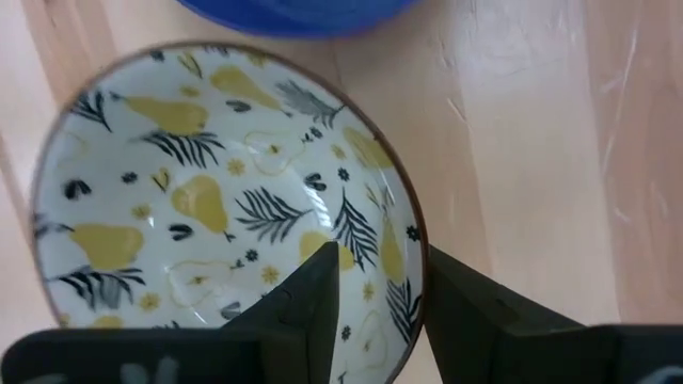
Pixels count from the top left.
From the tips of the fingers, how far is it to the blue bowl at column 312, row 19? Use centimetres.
8.9 cm.
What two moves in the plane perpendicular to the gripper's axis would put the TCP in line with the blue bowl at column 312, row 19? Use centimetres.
2.2 cm left, 7.1 cm up.
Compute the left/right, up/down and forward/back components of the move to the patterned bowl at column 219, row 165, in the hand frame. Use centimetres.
5.5 cm left, 2.1 cm up, 2.5 cm forward.
